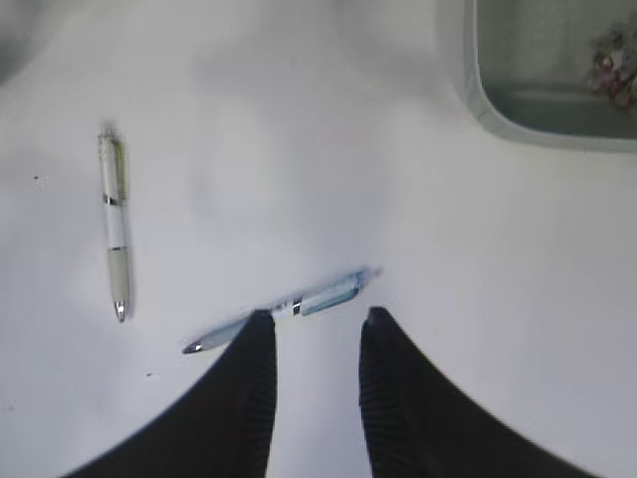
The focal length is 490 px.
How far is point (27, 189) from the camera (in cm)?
37.7
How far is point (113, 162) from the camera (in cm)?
35.8
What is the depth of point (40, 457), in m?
0.379
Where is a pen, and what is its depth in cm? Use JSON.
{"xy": [111, 148], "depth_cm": 35.9}
